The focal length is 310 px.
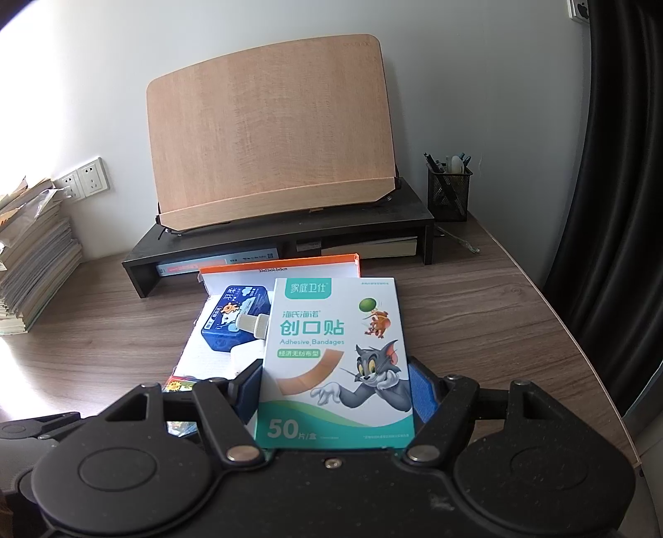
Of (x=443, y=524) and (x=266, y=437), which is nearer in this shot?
(x=443, y=524)

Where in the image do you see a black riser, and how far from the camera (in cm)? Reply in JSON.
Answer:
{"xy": [281, 236], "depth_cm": 41.0}

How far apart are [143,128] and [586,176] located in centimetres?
94.8

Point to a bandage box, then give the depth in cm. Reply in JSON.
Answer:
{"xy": [335, 360], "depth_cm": 12.9}

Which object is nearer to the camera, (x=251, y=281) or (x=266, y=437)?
(x=266, y=437)

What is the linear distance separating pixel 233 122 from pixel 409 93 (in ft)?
1.046

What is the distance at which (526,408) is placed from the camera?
3.00 inches

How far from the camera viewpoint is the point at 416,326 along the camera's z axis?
1.145 ft

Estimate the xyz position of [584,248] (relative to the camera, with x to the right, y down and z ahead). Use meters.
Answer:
(0.605, -0.101, 0.559)

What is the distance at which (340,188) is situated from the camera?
430 mm

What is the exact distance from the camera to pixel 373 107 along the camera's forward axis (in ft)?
1.293

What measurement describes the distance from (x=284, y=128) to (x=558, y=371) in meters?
0.477

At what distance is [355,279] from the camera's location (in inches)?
6.26

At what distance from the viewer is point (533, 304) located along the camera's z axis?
348 millimetres

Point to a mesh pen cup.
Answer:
[449, 192]

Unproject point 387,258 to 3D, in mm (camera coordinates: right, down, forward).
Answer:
(83, -49, 467)

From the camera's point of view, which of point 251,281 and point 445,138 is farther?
point 445,138

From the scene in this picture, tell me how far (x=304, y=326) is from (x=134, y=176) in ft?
2.084

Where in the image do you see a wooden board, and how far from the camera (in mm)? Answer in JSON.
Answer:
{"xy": [273, 145], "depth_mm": 416}

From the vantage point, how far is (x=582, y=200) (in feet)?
1.682

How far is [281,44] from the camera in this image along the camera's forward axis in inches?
13.86
